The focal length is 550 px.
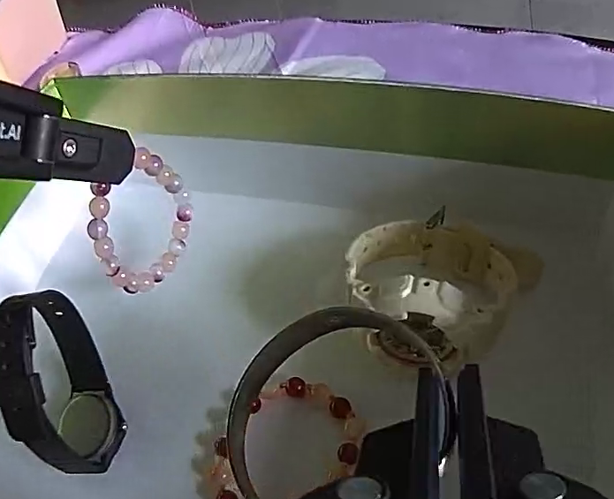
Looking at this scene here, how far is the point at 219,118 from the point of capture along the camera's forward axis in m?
0.24

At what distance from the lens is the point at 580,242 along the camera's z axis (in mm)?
215

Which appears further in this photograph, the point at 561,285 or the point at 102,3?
the point at 102,3

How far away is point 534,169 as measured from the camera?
7.94 inches

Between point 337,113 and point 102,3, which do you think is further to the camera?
point 102,3

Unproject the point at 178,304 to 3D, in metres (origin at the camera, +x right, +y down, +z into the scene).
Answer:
(-0.059, 0.024, 0.241)

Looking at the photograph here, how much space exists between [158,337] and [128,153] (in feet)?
0.28

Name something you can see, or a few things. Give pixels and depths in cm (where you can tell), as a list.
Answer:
- black watch (54,381): 22.7 cm
- metal bangle (319,328)
- red bead bracelet (284,448)

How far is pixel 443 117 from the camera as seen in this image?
198 mm

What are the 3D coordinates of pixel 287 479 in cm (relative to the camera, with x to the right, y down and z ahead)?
(-1.0, 8.0, 18.1)

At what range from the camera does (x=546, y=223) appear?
0.720 feet

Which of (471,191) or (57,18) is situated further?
(57,18)

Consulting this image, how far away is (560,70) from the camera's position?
310 mm

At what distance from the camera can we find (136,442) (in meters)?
0.20

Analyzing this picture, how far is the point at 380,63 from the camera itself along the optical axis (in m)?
0.34

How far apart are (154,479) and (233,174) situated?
0.14 m

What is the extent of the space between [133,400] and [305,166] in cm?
12.6

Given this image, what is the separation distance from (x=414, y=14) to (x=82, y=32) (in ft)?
3.32
